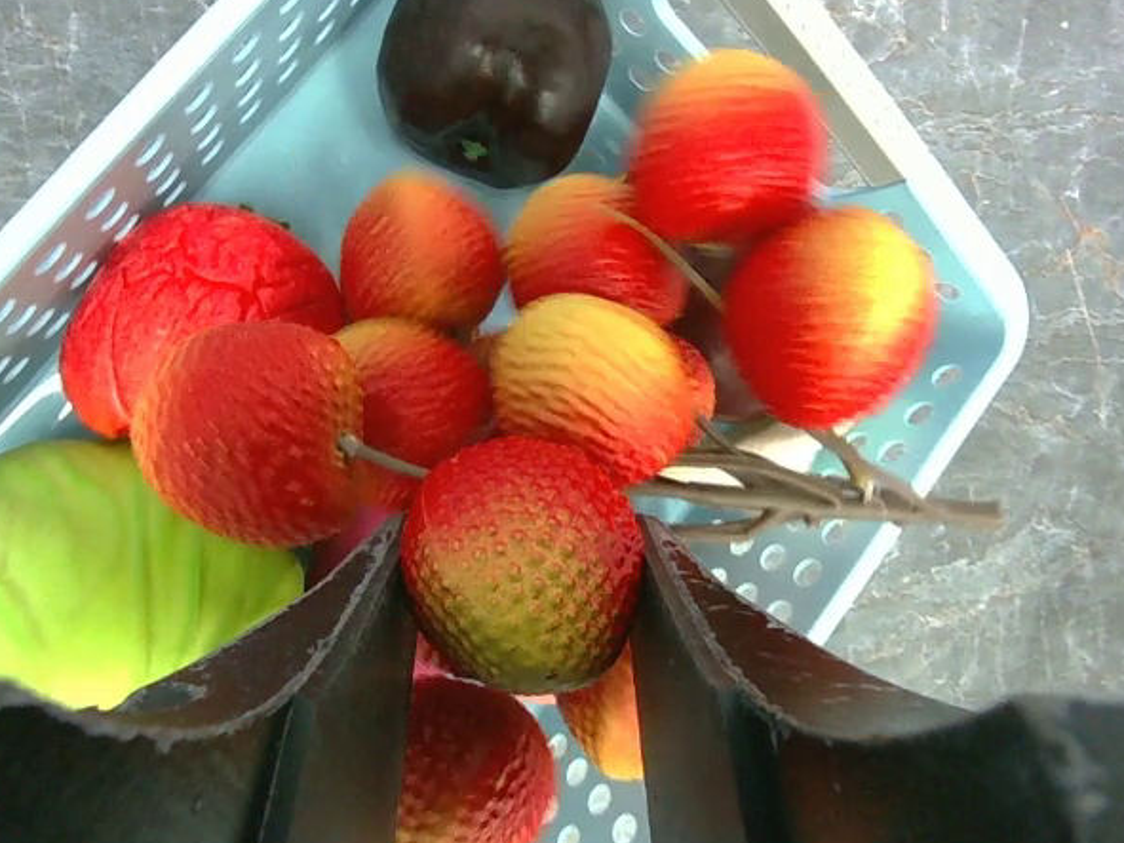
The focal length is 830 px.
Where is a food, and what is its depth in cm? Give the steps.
Location: (206, 269)
Endpoints: (60, 364), (303, 243)
Size in pixels = sqrt((303 - 60)**2 + (364 - 243)**2) = 271 px
True size ~ 6.1 cm
Depth = focal length * true size / size in pixels = 830 * 6.1 / 271 = 18.7 cm
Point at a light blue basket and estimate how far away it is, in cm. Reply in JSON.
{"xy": [257, 73], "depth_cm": 19.0}
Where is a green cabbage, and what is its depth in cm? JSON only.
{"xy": [50, 583], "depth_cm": 16.0}
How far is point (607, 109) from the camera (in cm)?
27.0
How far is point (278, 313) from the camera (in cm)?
19.2
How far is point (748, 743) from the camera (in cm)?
6.2
